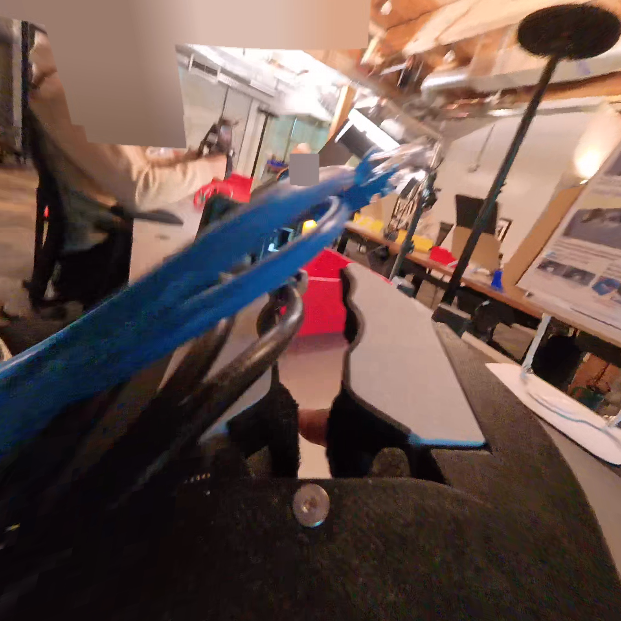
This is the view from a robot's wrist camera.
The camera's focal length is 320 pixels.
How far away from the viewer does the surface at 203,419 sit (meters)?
about 0.07 m
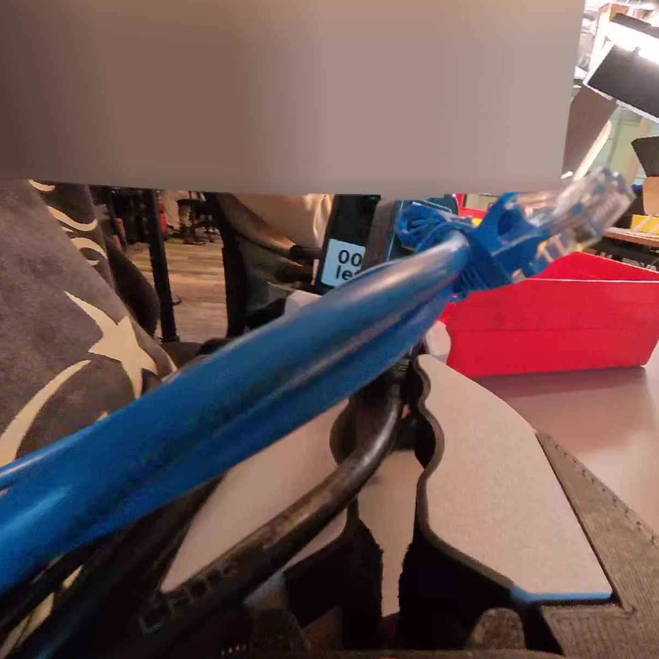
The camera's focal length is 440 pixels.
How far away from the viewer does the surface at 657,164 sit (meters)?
about 2.44 m
